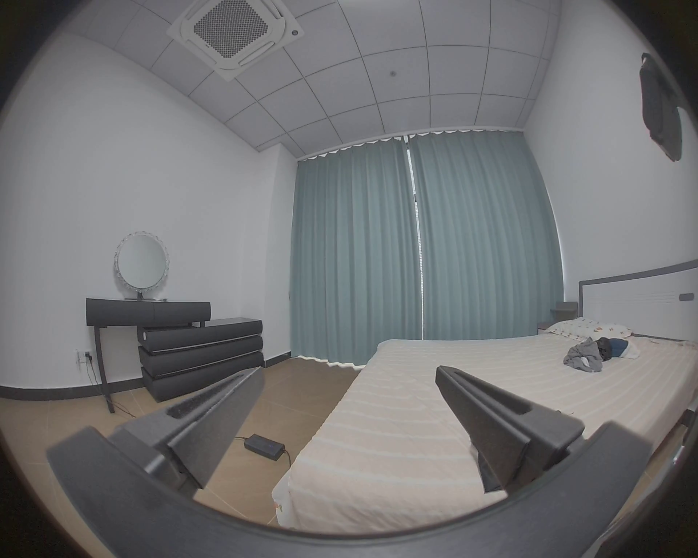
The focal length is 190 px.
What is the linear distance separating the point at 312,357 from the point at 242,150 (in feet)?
9.475

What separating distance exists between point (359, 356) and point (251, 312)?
4.399 ft

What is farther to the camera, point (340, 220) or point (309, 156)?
point (309, 156)

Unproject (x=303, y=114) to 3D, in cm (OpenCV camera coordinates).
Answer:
(-52.0, -195.1, 175.1)

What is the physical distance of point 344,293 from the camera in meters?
2.169

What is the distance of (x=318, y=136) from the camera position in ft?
7.076

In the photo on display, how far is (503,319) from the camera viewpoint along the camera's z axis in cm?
157.4

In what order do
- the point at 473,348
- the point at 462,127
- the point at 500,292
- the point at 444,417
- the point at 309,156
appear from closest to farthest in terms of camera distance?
the point at 444,417 → the point at 473,348 → the point at 500,292 → the point at 462,127 → the point at 309,156

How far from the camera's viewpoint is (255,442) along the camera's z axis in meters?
0.696

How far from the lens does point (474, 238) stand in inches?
68.43

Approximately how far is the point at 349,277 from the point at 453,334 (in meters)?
1.287

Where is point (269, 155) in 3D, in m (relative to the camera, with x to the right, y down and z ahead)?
(-1.089, -1.738, 2.233)

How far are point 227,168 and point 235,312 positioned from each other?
175.4 cm

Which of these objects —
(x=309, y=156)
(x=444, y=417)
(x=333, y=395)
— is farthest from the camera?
(x=309, y=156)

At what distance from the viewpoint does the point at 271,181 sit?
84.76 inches

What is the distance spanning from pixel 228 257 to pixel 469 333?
2.747 meters

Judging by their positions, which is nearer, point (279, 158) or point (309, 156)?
point (279, 158)

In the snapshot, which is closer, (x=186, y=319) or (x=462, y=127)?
(x=186, y=319)

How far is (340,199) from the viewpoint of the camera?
90.93 inches

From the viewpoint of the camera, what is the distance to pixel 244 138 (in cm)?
199.0

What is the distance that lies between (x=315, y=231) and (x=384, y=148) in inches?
57.03

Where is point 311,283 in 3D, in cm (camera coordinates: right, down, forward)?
(-44.9, 4.1, 232.7)

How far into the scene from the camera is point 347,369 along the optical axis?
6.624ft
